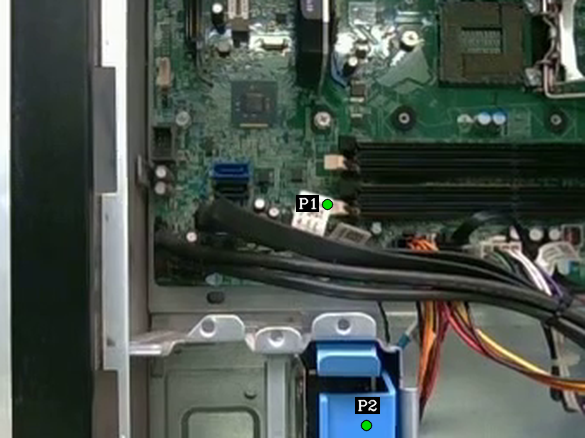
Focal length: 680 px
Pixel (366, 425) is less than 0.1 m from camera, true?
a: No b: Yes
a
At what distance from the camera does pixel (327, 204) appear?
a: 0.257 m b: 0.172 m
a
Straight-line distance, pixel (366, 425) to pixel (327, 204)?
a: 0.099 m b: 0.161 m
a
